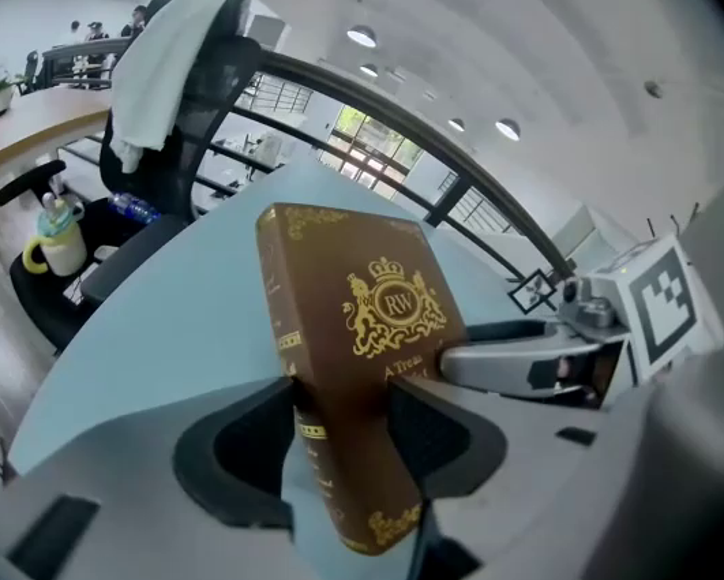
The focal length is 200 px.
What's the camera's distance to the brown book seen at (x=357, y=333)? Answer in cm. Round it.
Approx. 12cm
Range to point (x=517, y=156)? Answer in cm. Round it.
Approx. 377cm
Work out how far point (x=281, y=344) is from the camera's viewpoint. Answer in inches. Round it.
Approx. 5in
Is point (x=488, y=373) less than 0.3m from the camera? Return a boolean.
True
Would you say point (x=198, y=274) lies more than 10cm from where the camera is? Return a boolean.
True
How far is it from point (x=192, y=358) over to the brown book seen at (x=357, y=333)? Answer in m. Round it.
Approx. 0.14m
